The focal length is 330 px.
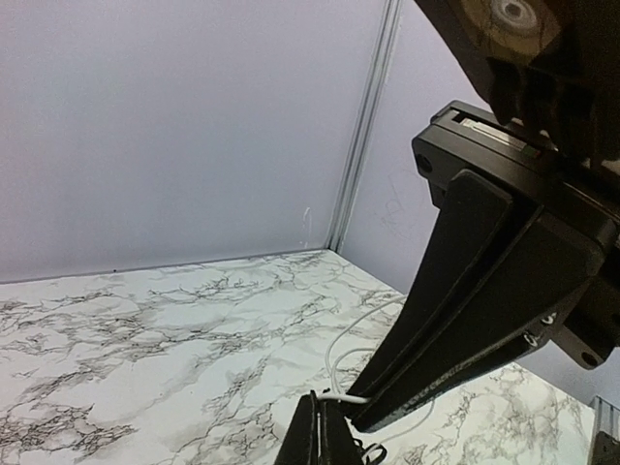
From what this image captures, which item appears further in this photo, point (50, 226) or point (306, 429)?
point (50, 226)

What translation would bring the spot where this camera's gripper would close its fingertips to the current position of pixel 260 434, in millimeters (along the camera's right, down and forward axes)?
(-57, 143, 193)

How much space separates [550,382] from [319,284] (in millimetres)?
508

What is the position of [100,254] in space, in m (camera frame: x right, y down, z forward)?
(-0.376, 0.026, 0.486)

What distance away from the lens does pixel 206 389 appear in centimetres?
32.5

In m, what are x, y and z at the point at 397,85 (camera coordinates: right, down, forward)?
(0.195, -0.366, 0.707)

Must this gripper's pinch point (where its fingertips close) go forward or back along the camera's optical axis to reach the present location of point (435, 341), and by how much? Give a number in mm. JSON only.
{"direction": "back", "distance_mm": 17}

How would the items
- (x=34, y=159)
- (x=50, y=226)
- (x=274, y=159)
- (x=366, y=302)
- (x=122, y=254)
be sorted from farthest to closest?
(x=274, y=159) > (x=366, y=302) > (x=122, y=254) > (x=50, y=226) > (x=34, y=159)

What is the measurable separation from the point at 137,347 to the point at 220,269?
0.261 m

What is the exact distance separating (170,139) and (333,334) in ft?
1.362

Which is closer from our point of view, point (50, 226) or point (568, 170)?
point (568, 170)

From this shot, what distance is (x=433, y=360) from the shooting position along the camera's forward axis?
2.94 inches

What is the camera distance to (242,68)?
0.526m

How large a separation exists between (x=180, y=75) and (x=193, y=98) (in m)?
0.048

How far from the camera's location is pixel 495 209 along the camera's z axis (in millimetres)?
75

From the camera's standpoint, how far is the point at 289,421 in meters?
0.311

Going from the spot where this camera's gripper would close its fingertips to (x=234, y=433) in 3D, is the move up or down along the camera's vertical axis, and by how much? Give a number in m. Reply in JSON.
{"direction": "down", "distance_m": 0.140}

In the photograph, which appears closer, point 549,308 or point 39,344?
point 549,308

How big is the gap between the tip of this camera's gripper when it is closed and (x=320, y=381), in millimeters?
315

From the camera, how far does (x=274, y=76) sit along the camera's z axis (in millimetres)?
574

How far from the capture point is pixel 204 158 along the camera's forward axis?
555 mm

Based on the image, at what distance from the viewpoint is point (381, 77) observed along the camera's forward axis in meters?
0.727

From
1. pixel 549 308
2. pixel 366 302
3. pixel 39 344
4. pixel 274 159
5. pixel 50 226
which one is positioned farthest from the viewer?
pixel 274 159

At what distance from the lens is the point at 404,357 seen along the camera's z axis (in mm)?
81

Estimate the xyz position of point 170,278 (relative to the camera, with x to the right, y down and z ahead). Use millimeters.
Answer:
(-249, 68, 522)

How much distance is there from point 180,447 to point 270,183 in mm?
531

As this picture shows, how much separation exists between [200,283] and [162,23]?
17.23 inches
